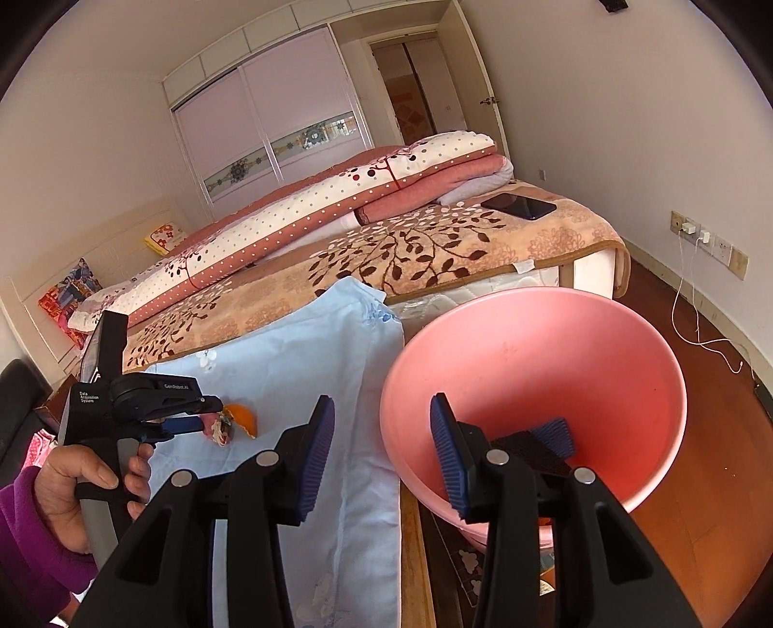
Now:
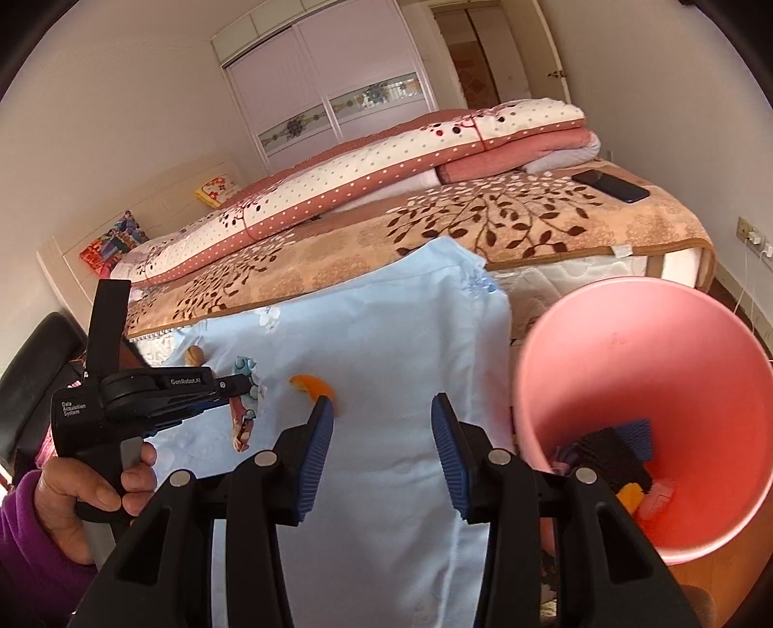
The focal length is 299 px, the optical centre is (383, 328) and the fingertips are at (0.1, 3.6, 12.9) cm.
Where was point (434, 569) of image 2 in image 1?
[326, 549]
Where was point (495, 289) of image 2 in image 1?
[389, 318]
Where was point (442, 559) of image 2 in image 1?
[332, 540]
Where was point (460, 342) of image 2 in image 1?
[357, 368]
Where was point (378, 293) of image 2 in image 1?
[295, 332]
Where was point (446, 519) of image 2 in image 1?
[335, 508]
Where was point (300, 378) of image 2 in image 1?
[230, 407]
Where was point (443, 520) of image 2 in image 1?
[333, 509]
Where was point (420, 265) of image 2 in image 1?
[329, 304]
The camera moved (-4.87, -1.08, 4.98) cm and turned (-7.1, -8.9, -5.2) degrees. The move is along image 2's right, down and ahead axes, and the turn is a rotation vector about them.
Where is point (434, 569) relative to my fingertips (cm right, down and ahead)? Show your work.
Match in image 1: (326, 549)
Lens distortion: too large to triangulate
Depth ≈ 11.8 cm
Right of the camera ≈ 2.7 cm
Down from the camera ≈ 12.8 cm
From the fingertips = (right, down, depth) − fingertips = (2.7, 12.8, 11.8) − (0.1, 3.6, 12.9) = (2.6, 9.2, -1.1) cm
If I closed now, would that point be between the fingertips? no
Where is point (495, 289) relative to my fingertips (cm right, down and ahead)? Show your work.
Match in image 1: (389, 318)
Lens distortion: too large to triangulate
Depth ≈ 27.8 cm
Right of the camera ≈ 11.0 cm
Down from the camera ≈ -3.8 cm
From the fingertips = (right, down, depth) − fingertips = (11.0, -3.8, 27.8) − (0.1, 3.6, 12.9) = (10.9, -7.4, 14.9) cm
If I closed now, would that point be between the fingertips? no
